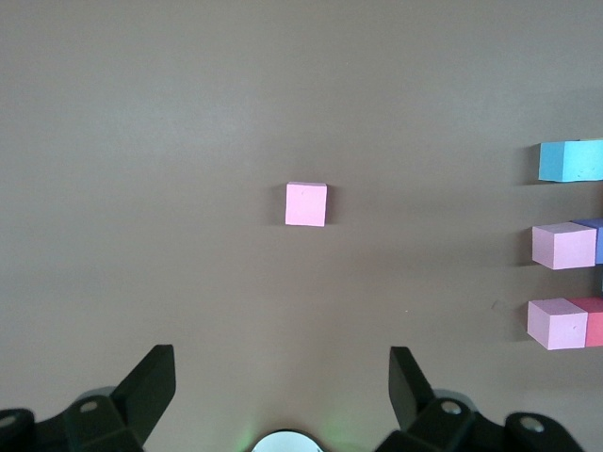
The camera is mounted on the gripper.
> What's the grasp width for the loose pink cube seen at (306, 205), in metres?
roughly 0.062 m
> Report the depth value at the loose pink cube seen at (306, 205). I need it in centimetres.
55.7 cm.
